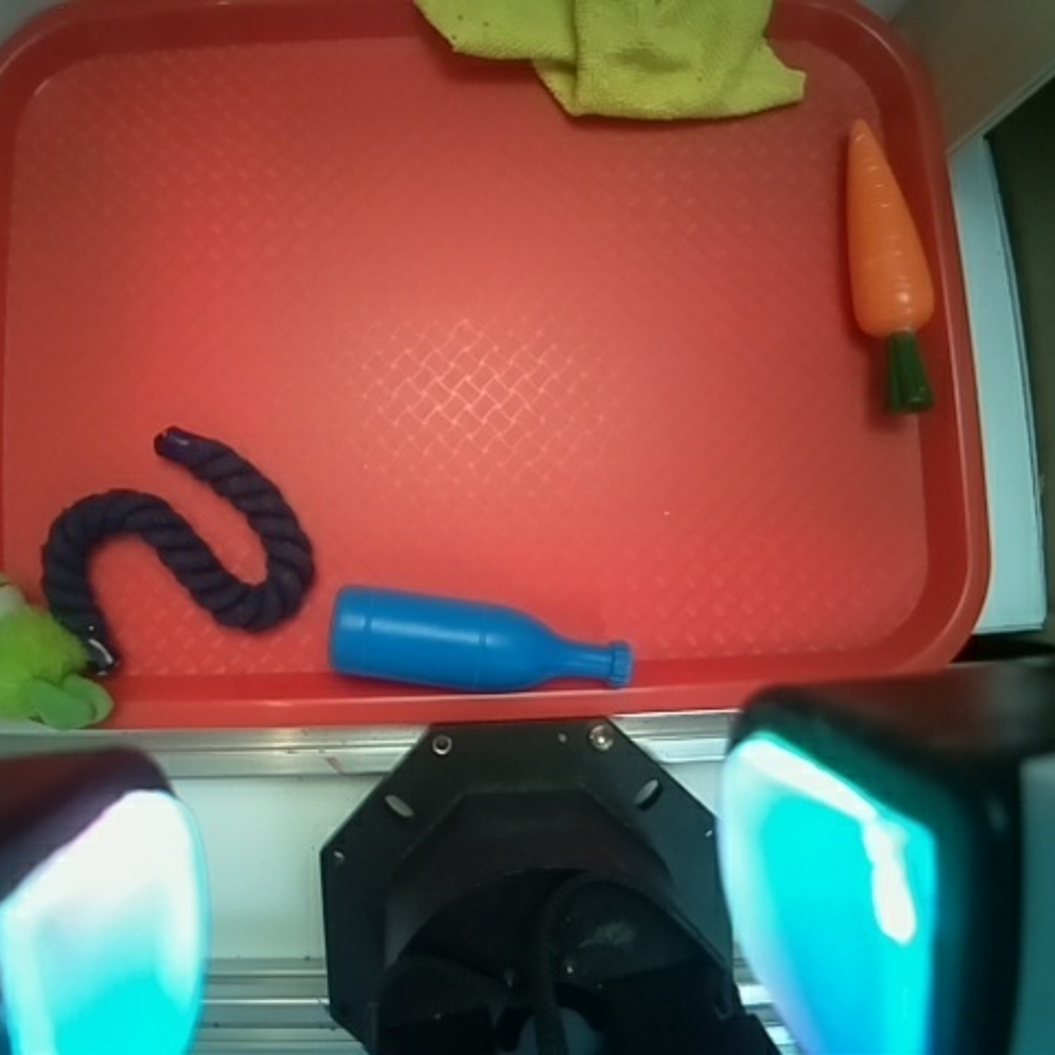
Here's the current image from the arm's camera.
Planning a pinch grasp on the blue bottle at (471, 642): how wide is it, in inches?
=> 1.1 inches.
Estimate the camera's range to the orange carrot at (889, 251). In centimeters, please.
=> 26.1 centimeters.
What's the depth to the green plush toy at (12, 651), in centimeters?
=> 22.7 centimeters.
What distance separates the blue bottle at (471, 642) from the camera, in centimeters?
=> 24.3 centimeters.
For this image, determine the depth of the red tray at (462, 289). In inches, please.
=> 10.8 inches.
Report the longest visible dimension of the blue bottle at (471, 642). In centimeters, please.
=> 10.3 centimeters.
